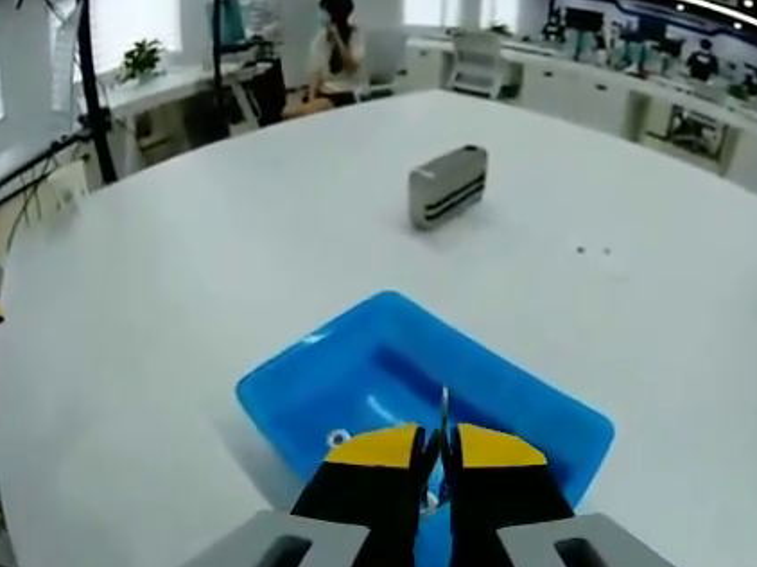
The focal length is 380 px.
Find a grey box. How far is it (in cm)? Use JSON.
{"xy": [447, 183], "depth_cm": 40.0}
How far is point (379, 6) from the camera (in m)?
3.713
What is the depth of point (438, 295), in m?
0.324
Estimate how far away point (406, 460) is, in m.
0.079
